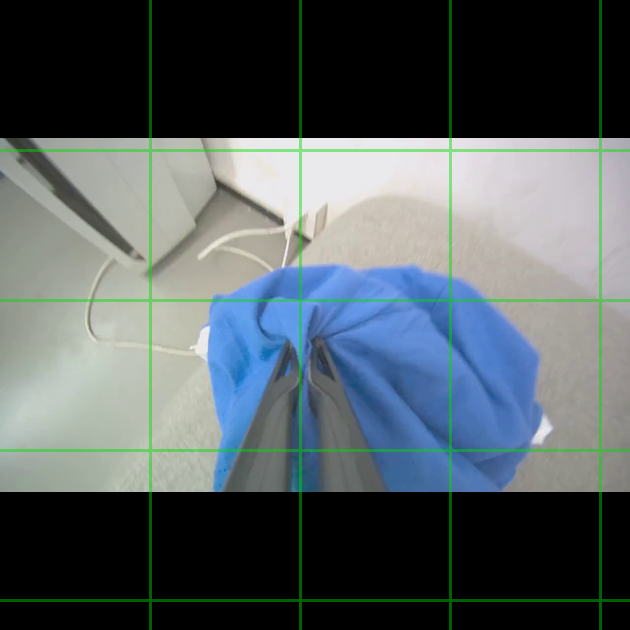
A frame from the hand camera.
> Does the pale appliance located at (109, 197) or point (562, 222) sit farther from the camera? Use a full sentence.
Between point (562, 222) and the pale appliance located at (109, 197), the one that lies farther from the camera is the pale appliance located at (109, 197).
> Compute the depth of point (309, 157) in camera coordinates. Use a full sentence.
The camera sees point (309, 157) at a depth of 0.460 m.
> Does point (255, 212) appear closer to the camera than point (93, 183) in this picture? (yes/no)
no
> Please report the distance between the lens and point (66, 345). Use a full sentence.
The z-distance from the camera to point (66, 345) is 0.628 m.
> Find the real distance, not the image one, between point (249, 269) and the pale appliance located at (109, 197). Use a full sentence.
The Euclidean distance from point (249, 269) to the pale appliance located at (109, 197) measures 0.352 m.
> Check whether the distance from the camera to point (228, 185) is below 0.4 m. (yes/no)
no
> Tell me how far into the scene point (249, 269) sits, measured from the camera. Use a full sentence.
The photo places point (249, 269) at a depth of 0.712 m.
